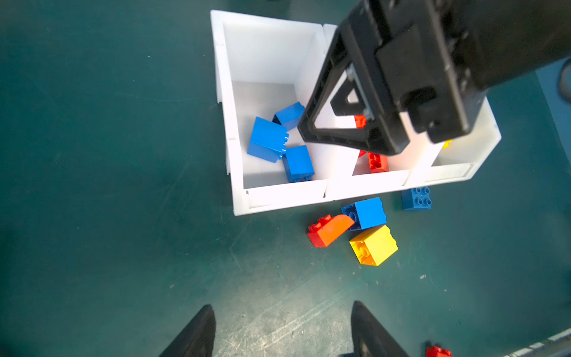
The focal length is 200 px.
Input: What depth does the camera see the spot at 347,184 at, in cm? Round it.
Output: About 23 cm.
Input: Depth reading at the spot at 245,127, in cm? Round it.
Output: 26 cm from the camera.
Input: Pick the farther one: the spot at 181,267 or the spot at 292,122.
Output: The spot at 292,122 is further away.
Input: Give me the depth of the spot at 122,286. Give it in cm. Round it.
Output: 19 cm.
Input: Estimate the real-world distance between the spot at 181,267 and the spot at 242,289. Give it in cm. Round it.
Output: About 7 cm apart.
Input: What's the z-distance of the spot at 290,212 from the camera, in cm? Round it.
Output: About 25 cm.
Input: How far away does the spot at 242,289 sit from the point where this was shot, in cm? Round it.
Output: The spot at 242,289 sits about 22 cm away.
